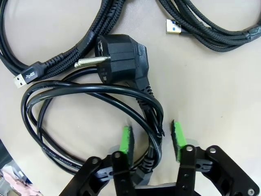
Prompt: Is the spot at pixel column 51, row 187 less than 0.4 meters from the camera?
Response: yep

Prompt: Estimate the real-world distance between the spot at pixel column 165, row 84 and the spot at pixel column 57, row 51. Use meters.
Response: 0.110 meters

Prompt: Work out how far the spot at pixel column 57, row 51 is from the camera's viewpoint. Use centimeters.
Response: 12.7 centimeters

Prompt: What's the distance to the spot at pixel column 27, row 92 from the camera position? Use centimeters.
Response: 11.9 centimeters

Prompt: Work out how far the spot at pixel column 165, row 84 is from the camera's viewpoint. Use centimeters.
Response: 13.8 centimeters

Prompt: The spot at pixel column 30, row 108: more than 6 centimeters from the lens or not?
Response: yep

